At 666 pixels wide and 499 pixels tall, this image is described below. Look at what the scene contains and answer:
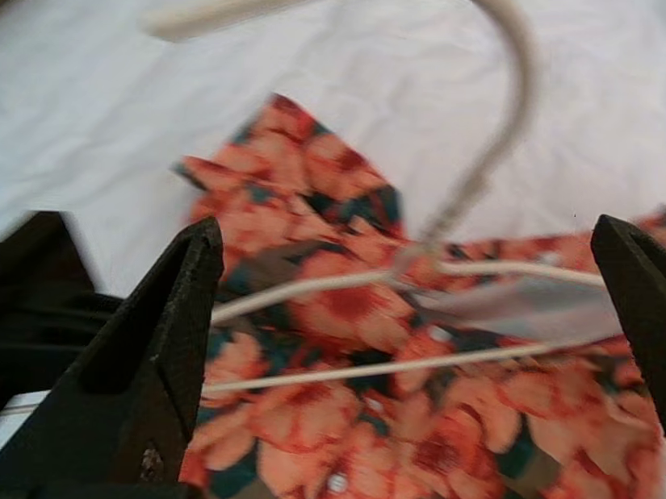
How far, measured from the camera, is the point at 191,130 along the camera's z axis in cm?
56.4

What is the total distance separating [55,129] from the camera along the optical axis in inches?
22.73

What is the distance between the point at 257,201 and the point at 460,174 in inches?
7.94

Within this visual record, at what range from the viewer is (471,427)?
41.8cm

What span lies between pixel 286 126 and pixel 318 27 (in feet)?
0.486

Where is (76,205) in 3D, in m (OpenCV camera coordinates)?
(-0.257, -0.044, 0.542)

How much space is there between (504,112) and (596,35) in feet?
0.538

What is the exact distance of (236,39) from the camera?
61.1cm

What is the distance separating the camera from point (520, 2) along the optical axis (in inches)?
23.81

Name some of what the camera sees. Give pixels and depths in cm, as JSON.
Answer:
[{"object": "shirt", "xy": [370, 409], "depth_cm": 43.6}]

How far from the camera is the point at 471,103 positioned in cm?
54.1

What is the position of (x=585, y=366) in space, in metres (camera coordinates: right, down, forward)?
(0.215, 0.100, 0.426)

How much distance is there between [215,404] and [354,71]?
1.228 ft

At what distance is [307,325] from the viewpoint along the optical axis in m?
0.440

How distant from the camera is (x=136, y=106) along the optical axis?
583 mm

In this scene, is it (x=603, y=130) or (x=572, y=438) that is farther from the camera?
(x=603, y=130)

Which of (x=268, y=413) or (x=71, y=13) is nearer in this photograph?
(x=268, y=413)

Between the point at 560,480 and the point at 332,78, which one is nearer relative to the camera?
the point at 560,480
